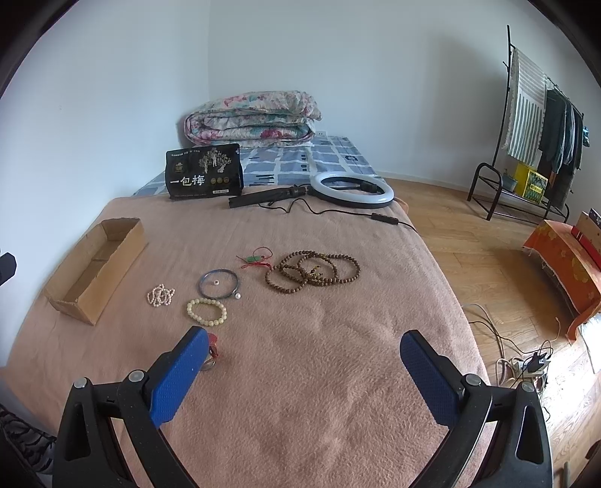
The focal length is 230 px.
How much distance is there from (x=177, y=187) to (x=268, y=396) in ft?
2.02

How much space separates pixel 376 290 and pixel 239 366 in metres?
0.24

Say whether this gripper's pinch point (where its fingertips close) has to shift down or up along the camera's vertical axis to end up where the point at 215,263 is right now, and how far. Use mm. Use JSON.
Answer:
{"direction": "up", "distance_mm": 32}

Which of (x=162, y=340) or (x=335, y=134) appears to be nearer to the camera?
(x=162, y=340)

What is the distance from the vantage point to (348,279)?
0.38m

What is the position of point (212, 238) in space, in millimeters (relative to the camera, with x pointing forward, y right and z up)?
(470, -191, 48)

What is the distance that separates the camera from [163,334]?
0.29 m

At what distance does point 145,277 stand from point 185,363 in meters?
0.39

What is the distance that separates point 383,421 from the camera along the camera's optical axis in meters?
0.21

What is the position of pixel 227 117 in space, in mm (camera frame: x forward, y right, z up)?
(1019, -401, 768)

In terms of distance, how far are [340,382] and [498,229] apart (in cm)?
172.4

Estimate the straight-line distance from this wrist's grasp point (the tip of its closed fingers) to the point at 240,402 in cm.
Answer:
17.7

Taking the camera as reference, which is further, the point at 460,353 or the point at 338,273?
the point at 338,273

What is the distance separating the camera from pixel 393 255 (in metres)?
0.43

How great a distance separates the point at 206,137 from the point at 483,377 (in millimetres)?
1427

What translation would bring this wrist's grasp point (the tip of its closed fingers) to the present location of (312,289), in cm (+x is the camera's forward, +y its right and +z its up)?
(23.7, 1.5, -1.0)

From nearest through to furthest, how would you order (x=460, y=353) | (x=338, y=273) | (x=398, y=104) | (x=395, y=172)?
(x=460, y=353), (x=338, y=273), (x=398, y=104), (x=395, y=172)

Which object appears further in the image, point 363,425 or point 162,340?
point 162,340

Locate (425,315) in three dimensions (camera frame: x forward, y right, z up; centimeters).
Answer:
(32.6, 19.8, -8.8)

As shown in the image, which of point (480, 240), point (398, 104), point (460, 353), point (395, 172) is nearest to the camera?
point (460, 353)

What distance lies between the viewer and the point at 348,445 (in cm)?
19.0

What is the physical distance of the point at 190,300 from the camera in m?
0.34

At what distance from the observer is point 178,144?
3.443 feet

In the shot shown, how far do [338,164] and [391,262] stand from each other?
680 millimetres

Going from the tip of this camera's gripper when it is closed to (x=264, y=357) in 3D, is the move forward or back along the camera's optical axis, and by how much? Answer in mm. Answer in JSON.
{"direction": "forward", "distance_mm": 146}

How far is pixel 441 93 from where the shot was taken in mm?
1192

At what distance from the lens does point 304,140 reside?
1.15 metres
